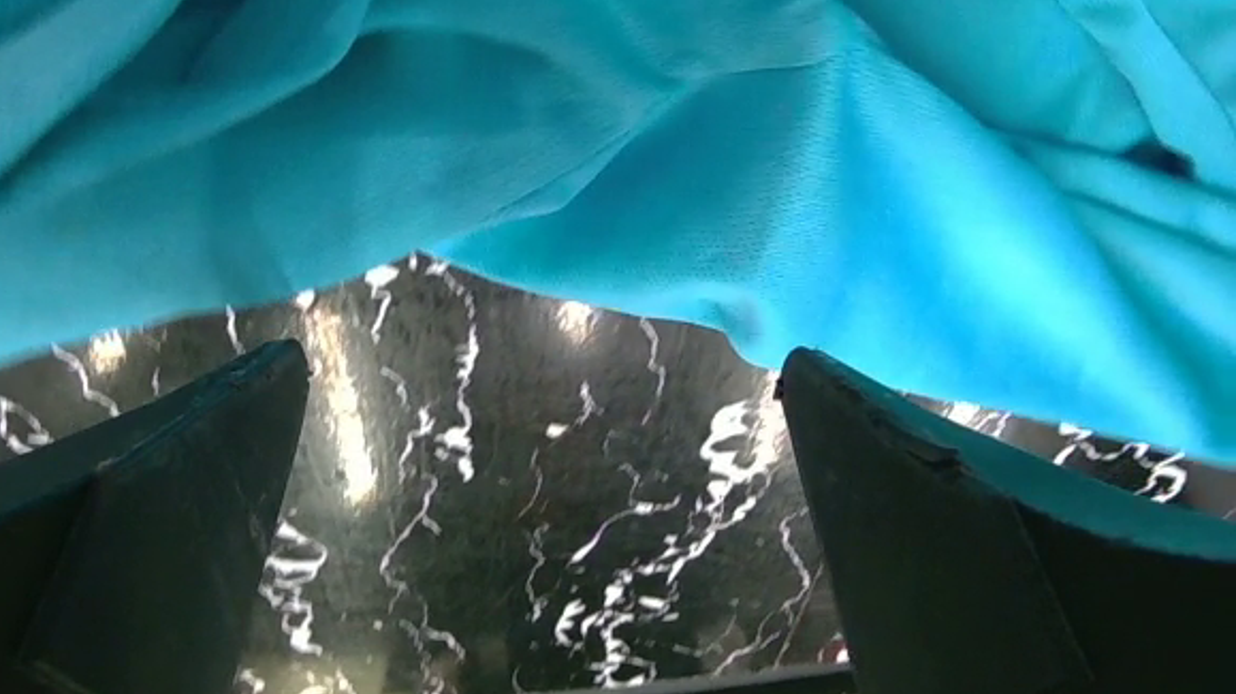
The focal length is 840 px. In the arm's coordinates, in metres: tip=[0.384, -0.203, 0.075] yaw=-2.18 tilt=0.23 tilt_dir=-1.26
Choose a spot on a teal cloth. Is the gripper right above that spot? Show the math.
Teal cloth: pixel (782, 37)
Spot straight below the gripper: (522, 228)
Gap right in the image ≈ 0.056 m
Gap up in the image ≈ 0.034 m
Image right, in the arm's axes = (cos(yaw), sin(yaw)) = (cos(-2.18), sin(-2.18)) = (-0.572, -0.820)
Image up, in the arm's axes = (-sin(yaw), cos(yaw)) = (0.820, -0.572)
Move = gap right × image right + gap up × image up = 0.056 × (-0.572, -0.820) + 0.034 × (0.820, -0.572) = (-0.004, -0.065) m
Goal = tip + move = (0.384, -0.203) + (-0.004, -0.065) = (0.380, -0.268) m
Length of the move = √((-0.004)² + (-0.065)²) = 0.065 m
Lined up (within 0.02 m)? 0.065 ≥ 0.02, so no
